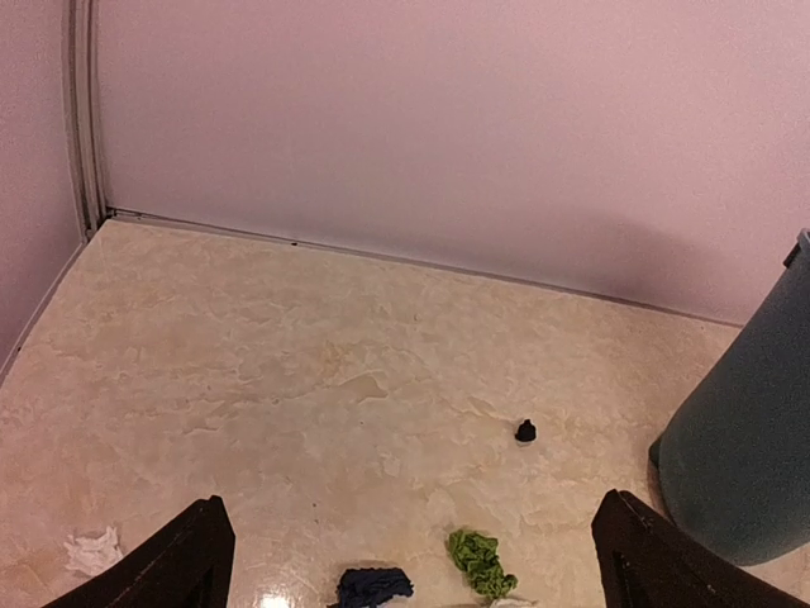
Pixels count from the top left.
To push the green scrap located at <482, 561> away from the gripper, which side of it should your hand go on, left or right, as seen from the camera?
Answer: left
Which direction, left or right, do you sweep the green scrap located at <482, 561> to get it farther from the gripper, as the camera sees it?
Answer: right
